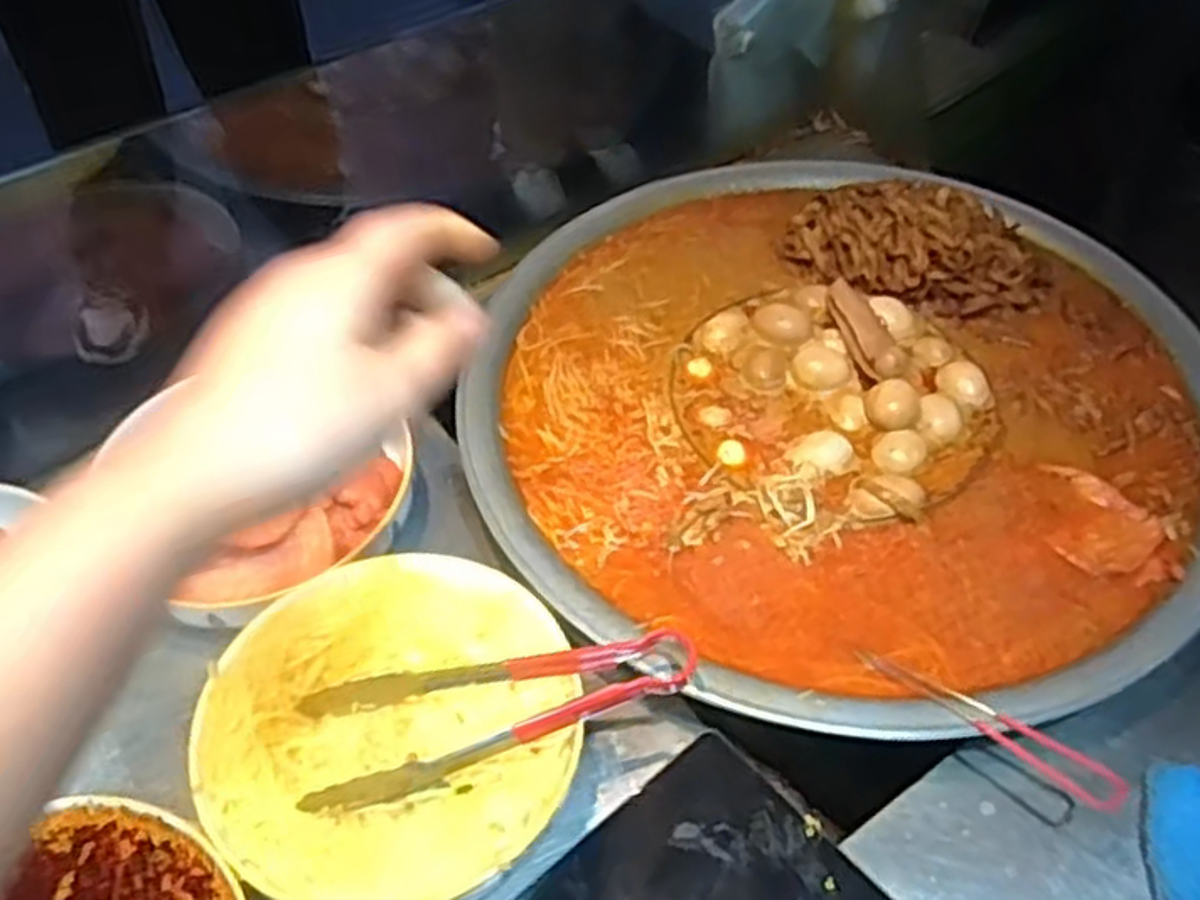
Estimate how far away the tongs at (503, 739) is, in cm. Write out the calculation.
Opposite edges: (297, 805), (693, 651)
Physical span ≈ 25.4 cm
Span in the image = √((693 − 297)² + (805 − 651)²) = 425 px
Focal length ≈ 1070 px
Depth = focal length × physical span ÷ span in the image = 1070 × 25.4 ÷ 425 = 63.9 cm
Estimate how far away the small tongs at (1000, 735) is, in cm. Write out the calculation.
Opposite edges: (860, 660), (1126, 803)
Physical span ≈ 18.1 cm
Span in the image = √((1126 − 860)² + (803 − 660)²) = 302 px
Depth = focal length × physical span ÷ span in the image = 1070 × 18.1 ÷ 302 = 64.1 cm
